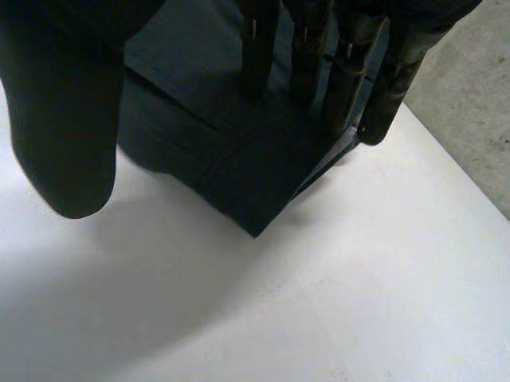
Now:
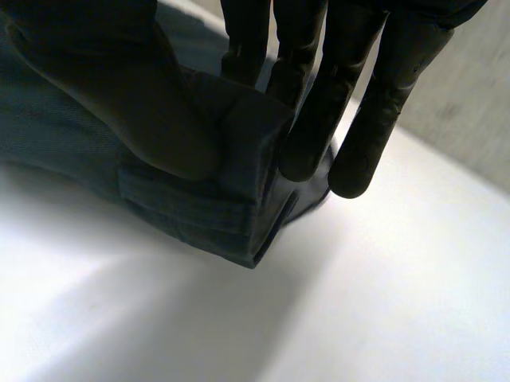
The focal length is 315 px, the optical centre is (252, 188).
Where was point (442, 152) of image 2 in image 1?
[479, 183]
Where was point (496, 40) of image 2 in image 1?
out of view
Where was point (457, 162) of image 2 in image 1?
[491, 198]
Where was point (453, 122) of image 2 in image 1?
[502, 156]
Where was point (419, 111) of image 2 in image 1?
[470, 135]
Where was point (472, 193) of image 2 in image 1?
[495, 230]
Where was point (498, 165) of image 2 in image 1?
out of view
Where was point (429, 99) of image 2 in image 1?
[484, 126]
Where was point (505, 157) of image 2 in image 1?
out of view
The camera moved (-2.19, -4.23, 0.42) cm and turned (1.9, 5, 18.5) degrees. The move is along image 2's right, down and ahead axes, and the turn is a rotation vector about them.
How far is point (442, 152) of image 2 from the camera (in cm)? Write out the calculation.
Match in image 1: (479, 183)
Lens distortion: small
With the camera's turn undone = (479, 183) rotated by (-1.9, -5, -18.5) degrees = (429, 130)
Disparity in y = 130 - 152 = -22 px
Pixels from centre = 130 - 188 = -58 px
Depth = (focal length * move down - pixels from centre * move ahead) / disparity = (315 * (-4.23) - (-58) * 0.42) / (-22) = (-1332.45 - (-24.36)) / (-22) = -1308.09 / (-22) = 59.5 cm
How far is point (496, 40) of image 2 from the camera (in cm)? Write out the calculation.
Match in image 1: out of view, so can't triangulate
Estimated depth ≈ 50.0 cm
